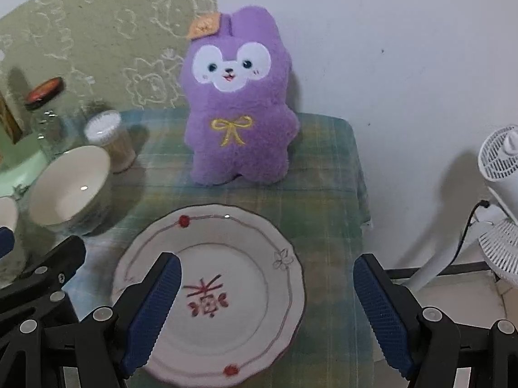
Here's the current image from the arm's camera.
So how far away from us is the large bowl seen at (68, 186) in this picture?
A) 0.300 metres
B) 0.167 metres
A)
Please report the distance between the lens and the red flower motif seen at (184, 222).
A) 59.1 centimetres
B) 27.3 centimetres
B)
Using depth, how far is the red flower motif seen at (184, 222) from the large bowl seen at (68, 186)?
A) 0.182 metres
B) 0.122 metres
A)
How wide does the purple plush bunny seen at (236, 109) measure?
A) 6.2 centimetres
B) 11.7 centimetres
B)
